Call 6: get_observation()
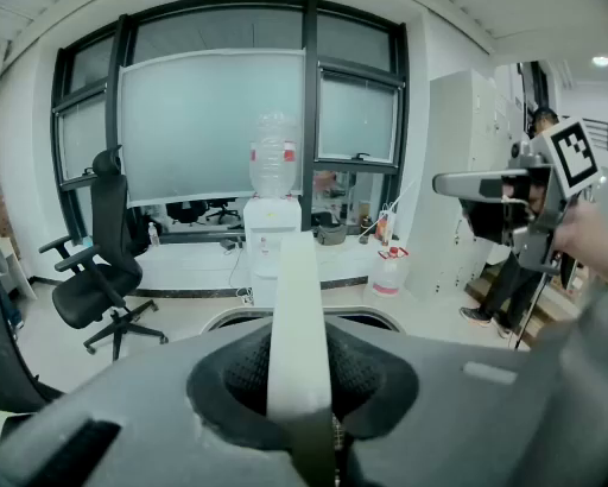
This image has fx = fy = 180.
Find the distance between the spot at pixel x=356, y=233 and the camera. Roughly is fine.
6ft
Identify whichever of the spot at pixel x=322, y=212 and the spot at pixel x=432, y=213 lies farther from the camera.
the spot at pixel x=322, y=212
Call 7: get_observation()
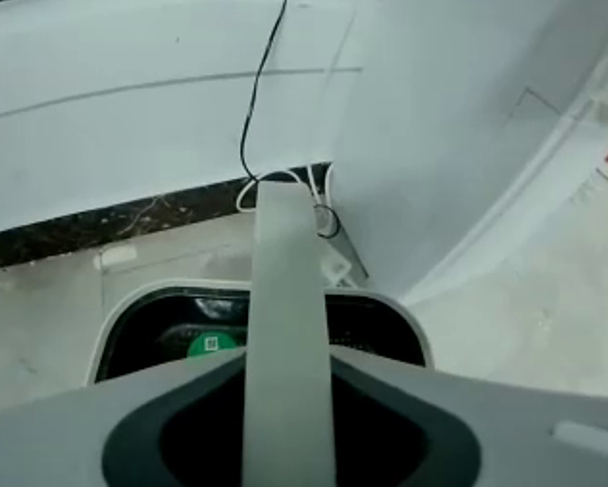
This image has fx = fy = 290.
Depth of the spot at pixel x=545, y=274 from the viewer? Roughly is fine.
2ft
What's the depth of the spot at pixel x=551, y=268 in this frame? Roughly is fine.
2ft
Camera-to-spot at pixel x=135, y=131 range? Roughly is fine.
1ft
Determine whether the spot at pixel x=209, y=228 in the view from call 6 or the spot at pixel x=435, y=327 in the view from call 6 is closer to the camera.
the spot at pixel x=435, y=327 in the view from call 6
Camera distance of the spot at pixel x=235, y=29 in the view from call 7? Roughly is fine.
1ft
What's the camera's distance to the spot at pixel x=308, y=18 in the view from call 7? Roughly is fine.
1ft
